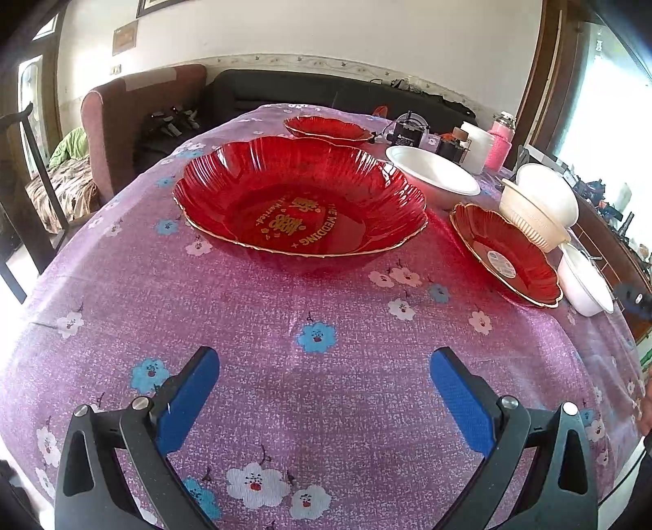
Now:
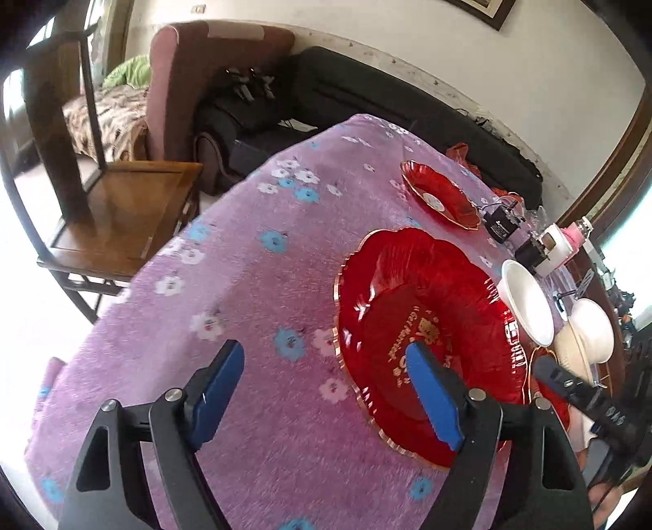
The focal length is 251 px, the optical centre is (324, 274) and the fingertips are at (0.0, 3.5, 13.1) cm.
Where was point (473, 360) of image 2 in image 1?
[362, 214]
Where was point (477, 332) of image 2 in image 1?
[358, 193]
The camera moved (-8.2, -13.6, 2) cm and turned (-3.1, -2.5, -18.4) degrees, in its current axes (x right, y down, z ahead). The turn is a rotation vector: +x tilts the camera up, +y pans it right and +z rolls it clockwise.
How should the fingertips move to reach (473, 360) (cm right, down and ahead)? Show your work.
Same point in image 1: (362, 214)
Lens distortion: too large to triangulate
Estimated depth ~ 20.6 cm
Right of the camera ~ 14.7 cm
Down from the camera ~ 8.4 cm
From the fingertips = (right, down, depth) - fingertips = (14.7, 8.4, 20.6) - (0.0, 3.5, 13.1) = (14.7, 4.9, 7.5) cm
Is that point where the fingertips would close? no
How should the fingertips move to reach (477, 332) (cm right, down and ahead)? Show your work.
Same point in image 1: (358, 193)
Lens distortion: too large to triangulate
Estimated depth ~ 21.5 cm
Right of the camera ~ 15.4 cm
Down from the camera ~ 5.8 cm
From the fingertips = (right, down, depth) - fingertips = (15.4, 5.8, 21.5) - (0.0, 3.5, 13.1) = (15.4, 2.3, 8.4) cm
Is that point where the fingertips would close? no
